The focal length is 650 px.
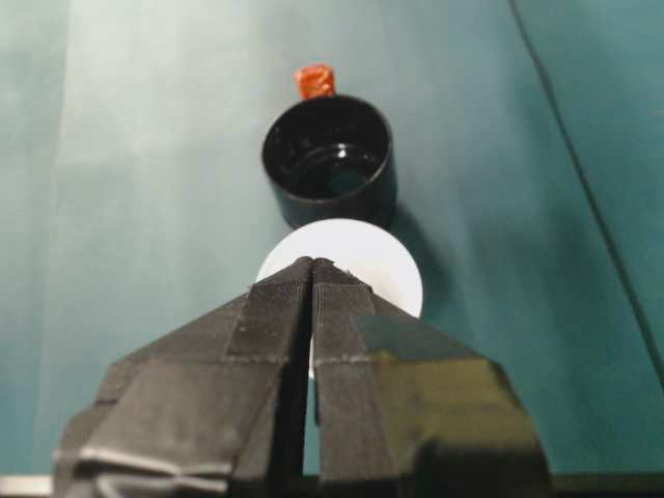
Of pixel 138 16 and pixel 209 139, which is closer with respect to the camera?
pixel 209 139

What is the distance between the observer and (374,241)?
314 millimetres

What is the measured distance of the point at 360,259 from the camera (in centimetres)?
32.6

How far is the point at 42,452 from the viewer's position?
0.356 meters

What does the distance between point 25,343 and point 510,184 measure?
0.311 meters

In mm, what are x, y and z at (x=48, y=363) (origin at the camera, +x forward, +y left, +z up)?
(382, 176, -50)

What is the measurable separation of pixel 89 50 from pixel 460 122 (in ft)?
0.991

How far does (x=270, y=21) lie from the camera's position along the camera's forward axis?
49.7 centimetres

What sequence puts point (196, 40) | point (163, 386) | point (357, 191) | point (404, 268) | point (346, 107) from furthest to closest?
point (196, 40) > point (346, 107) > point (357, 191) > point (404, 268) > point (163, 386)

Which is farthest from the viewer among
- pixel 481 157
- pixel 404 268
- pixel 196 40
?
pixel 196 40

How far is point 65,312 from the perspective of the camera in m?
0.398

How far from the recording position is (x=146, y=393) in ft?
0.202

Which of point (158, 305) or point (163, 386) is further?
point (158, 305)

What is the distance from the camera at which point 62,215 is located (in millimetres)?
435

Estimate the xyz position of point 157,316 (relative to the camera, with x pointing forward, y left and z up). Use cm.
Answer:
(38.6, 11.2, -2.2)

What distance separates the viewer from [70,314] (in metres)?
0.396

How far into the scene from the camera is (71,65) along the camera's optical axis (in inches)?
19.91

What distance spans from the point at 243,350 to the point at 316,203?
26.7 centimetres

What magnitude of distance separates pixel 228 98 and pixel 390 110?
118 mm

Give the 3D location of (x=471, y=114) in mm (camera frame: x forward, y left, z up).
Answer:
(426, -83, 109)

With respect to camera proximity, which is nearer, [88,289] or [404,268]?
[404,268]

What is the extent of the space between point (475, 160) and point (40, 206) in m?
0.293

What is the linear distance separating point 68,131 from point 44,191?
0.054 metres
